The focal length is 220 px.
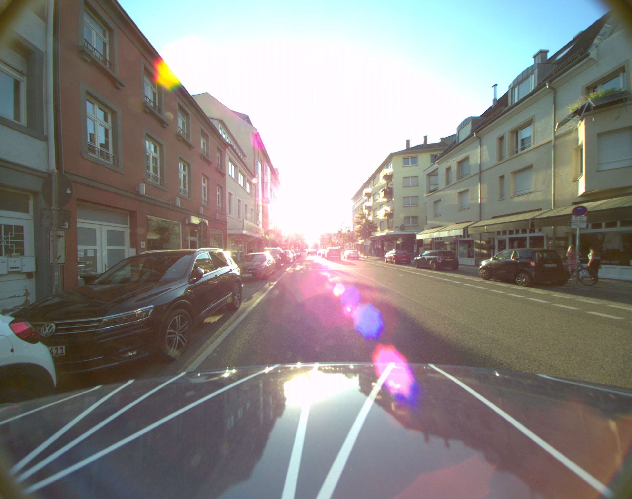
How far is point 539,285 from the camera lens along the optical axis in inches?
342

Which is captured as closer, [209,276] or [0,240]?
[209,276]

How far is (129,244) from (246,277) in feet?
15.4

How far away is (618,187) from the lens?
934cm

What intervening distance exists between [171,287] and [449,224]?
23.2 metres

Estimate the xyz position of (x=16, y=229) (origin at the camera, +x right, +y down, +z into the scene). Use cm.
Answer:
(-694, -53, 513)

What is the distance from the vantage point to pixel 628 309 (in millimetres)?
6133

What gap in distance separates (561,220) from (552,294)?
16.9ft

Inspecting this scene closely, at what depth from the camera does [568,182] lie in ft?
37.5

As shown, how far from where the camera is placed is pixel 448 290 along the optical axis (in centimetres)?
868

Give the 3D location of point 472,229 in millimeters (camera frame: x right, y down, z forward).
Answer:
(11370, -1652, 16268)

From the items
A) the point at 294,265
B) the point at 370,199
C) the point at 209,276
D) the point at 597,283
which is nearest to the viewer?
the point at 209,276

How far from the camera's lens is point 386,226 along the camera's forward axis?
126 feet

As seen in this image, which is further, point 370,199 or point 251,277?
point 370,199

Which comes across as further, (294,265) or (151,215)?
(294,265)

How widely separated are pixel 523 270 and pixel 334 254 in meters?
20.4

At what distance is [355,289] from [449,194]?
18.0 m

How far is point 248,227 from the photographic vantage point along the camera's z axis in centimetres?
1956

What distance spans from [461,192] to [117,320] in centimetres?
2345

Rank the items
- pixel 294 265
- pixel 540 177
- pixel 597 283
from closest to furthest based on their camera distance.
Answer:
pixel 597 283 → pixel 540 177 → pixel 294 265

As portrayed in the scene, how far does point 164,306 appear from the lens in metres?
3.10

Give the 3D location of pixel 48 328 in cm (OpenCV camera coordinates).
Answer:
(-280, 80, 232)

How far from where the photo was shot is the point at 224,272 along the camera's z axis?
5607mm
